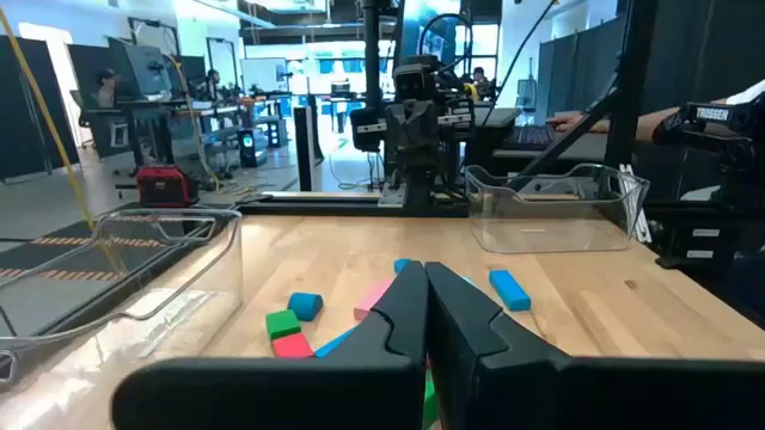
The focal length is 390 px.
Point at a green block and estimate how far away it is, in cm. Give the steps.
Location: (282, 326)
Opposite edges: (266, 328), (297, 319)
Span in the image = sqrt((297 - 266)^2 + (328 - 319)^2) = 32 px
True span: about 3.1 cm
Depth = focal length * true span / span in the image = 390 * 3.1 / 32 = 37.8 cm
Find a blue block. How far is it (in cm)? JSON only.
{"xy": [516, 299], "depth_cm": 44.0}
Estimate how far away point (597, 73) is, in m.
2.547
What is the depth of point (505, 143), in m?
1.134
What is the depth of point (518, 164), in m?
1.112
